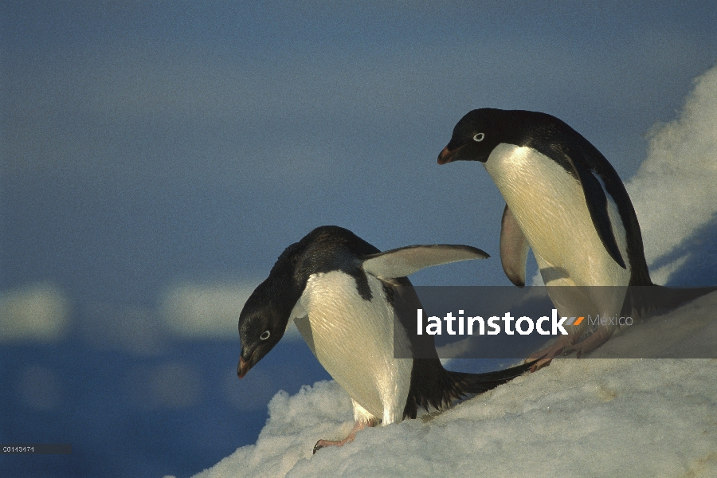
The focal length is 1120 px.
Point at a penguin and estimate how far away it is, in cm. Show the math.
Location: (359, 323)
Edge pixels: (271, 271), (479, 393)
Apparent size = √((479 - 271)² + (393 - 271)²) = 241 px
True size ≈ 44.0 cm
Depth = focal length × true size / apparent size = 1120 × 44.0 / 241 = 204.5 cm
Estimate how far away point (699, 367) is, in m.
1.87
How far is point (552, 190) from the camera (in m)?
2.10
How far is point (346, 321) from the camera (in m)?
2.01
